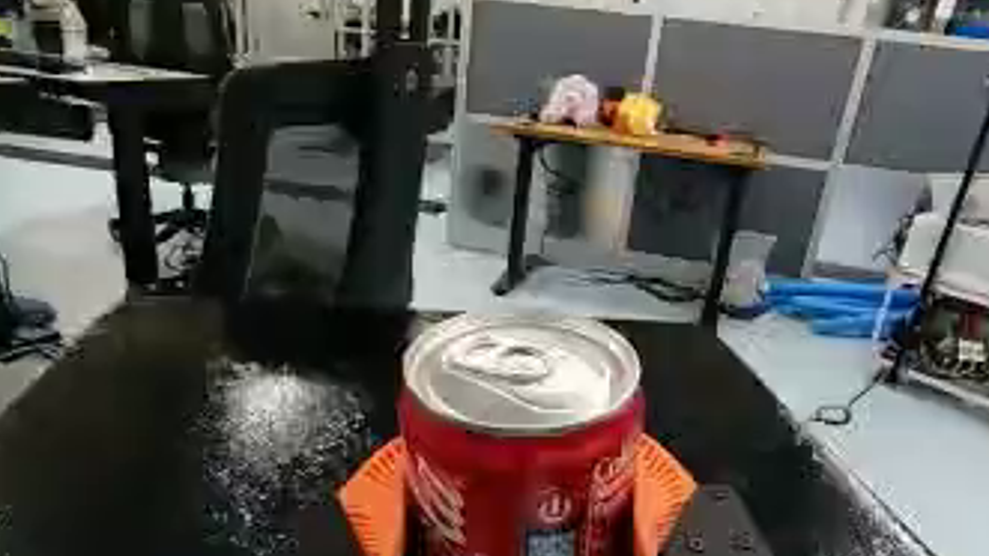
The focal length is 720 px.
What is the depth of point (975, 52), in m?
2.757
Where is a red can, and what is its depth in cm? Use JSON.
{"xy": [521, 411], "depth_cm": 14.7}
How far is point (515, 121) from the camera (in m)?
3.139
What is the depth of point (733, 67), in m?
2.973
